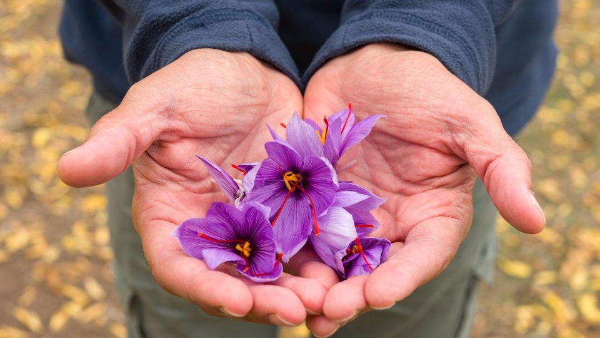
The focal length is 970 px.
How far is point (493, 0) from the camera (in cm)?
50.0
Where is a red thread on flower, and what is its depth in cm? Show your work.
Location: (314, 211)
Opposite edges: (299, 185), (319, 233)
Apparent size = sqrt((319 - 299)**2 + (233 - 185)**2) = 52 px
True size ~ 2.4 cm
Distance = focal length * true size / apparent size = 970 * 2.4 / 52 = 44.8 cm
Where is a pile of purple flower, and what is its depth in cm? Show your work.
Location: (292, 206)
Opposite edges: (184, 250), (380, 116)
Apparent size = sqrt((380 - 184)**2 + (250 - 116)**2) = 237 px
True size ~ 11.2 cm
Distance = focal length * true size / apparent size = 970 * 11.2 / 237 = 45.8 cm
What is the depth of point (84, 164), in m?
0.405
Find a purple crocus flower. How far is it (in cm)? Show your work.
Location: (292, 193)
Opposite edges: (288, 124), (297, 251)
Apparent size = sqrt((297 - 288)**2 + (251 - 124)**2) = 127 px
True size ~ 6.1 cm
Distance = focal length * true size / apparent size = 970 * 6.1 / 127 = 46.6 cm
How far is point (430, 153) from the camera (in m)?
0.466
